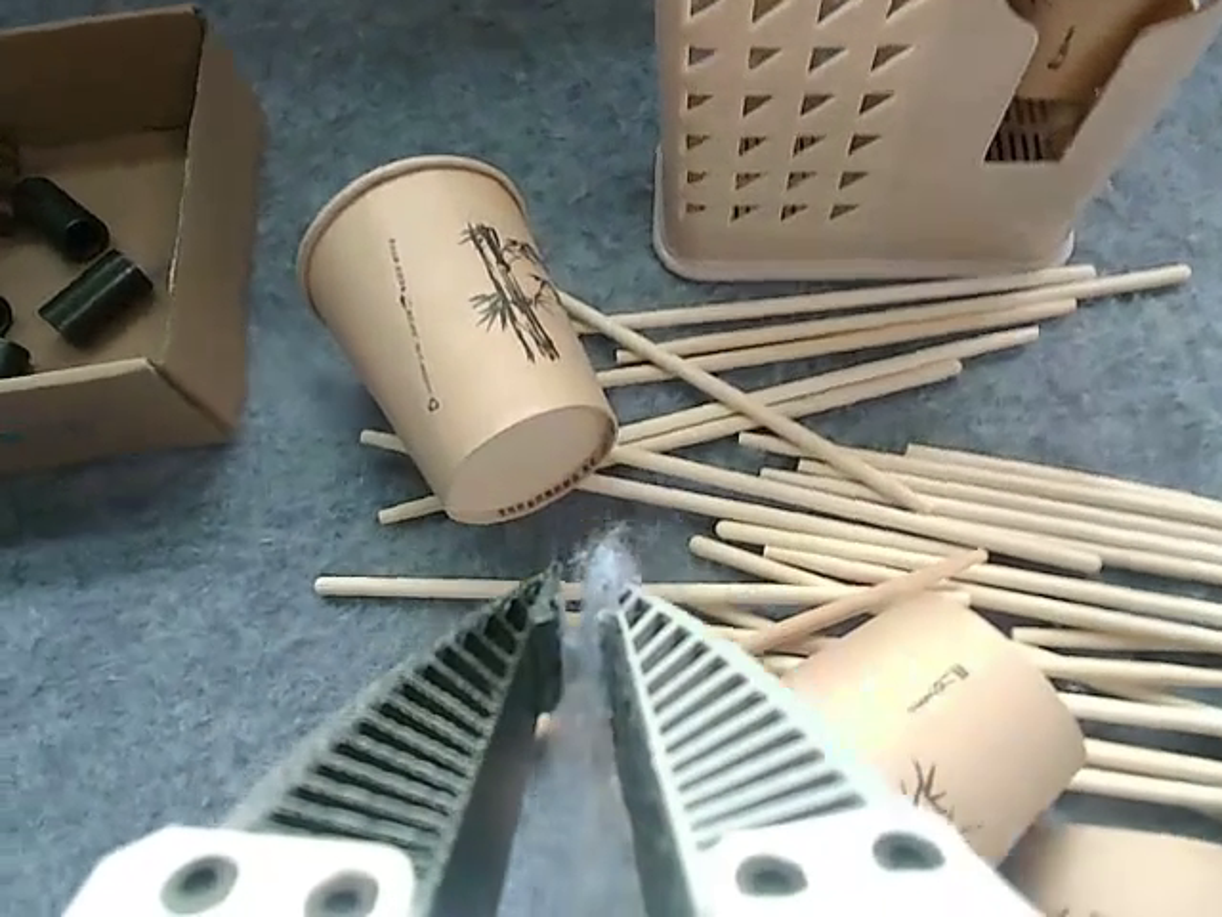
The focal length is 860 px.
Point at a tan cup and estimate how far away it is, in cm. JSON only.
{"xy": [422, 272], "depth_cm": 22.9}
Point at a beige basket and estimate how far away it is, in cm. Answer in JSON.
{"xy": [850, 138], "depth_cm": 24.0}
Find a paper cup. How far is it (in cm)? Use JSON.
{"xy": [1066, 851], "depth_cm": 20.1}
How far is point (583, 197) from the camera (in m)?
0.323
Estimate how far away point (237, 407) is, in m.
0.293
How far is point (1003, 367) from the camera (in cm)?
27.8
